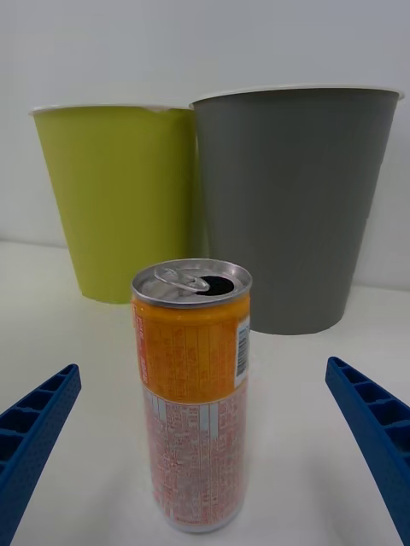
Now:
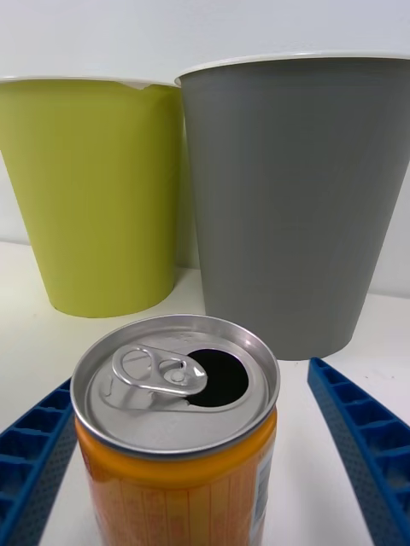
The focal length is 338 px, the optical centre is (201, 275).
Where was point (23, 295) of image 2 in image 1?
[56, 286]
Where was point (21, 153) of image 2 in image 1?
[65, 163]
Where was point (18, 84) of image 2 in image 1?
[67, 109]
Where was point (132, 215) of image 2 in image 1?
[153, 214]
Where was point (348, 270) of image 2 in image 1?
[332, 256]
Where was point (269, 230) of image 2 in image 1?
[265, 223]
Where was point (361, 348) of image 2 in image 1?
[347, 327]
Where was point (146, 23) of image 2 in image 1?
[164, 55]
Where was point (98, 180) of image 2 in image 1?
[126, 185]
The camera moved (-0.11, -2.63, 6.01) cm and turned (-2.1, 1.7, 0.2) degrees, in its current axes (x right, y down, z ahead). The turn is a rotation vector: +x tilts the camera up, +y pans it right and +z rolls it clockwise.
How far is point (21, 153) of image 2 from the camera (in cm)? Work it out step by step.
Match in image 1: (65, 163)
Lens distortion: small
Without the rotation = (65, 163) rotated by (2.1, -1.7, -0.2) degrees = (51, 148)
Parallax in x = 51 - 21 = 30 px
Pixels from centre = 51 - 201 = -150 px
Depth = (focal length · move right - pixels from centre · move ahead) / parallax = (338 · (-0.11) - (-150) · 6.01) / 30 = (-37.18 - (-901.5)) / 30 = 864.32 / 30 = 28.8 cm
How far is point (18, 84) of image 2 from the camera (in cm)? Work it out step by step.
Match in image 1: (67, 109)
Lens distortion: too large to triangulate
Estimated depth ≈ 25.4 cm
